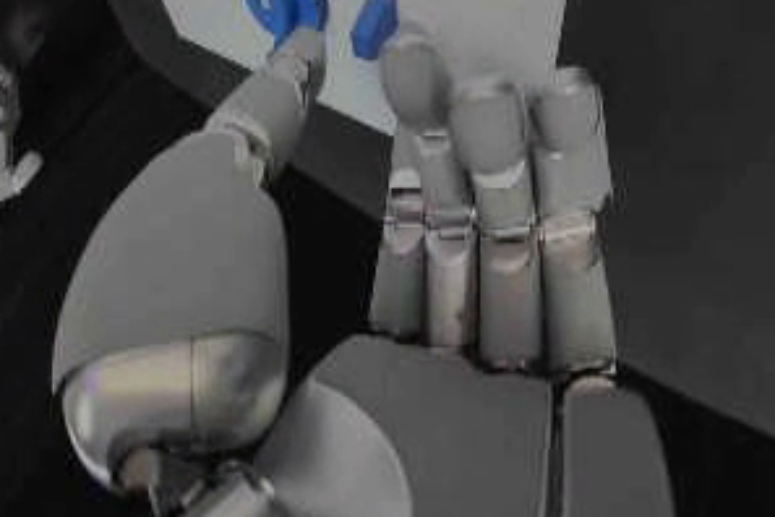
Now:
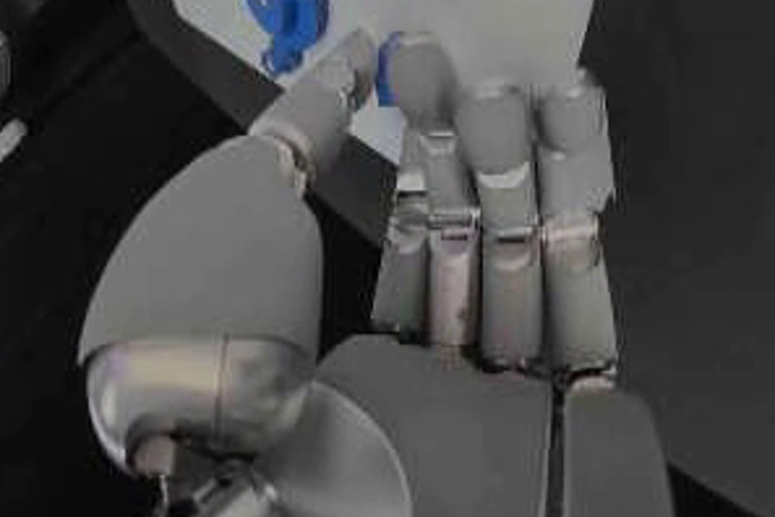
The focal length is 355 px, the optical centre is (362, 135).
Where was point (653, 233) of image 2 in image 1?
[654, 172]
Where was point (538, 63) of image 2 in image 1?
[529, 25]
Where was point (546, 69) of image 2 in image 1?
[536, 29]
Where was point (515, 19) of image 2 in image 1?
out of view
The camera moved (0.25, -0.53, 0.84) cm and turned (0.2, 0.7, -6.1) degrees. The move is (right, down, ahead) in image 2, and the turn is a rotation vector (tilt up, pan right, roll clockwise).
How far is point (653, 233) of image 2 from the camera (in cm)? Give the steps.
Match in image 1: (654, 172)
Lens distortion: too large to triangulate
Estimated depth ≈ 10.3 cm
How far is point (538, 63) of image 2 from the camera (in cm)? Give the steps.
Match in image 1: (529, 25)
Lens distortion: too large to triangulate
Estimated depth ≈ 10.2 cm
